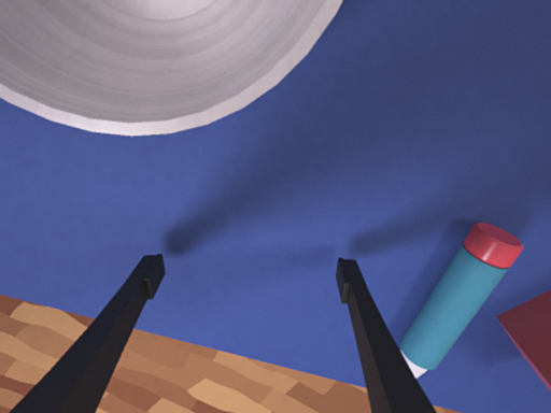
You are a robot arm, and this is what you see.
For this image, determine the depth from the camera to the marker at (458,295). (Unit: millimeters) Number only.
132

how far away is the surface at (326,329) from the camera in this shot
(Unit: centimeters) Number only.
16.1

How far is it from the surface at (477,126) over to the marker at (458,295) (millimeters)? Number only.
64

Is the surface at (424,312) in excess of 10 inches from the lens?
No.

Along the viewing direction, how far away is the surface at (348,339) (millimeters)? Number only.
164

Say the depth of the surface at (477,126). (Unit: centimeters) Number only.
11.7

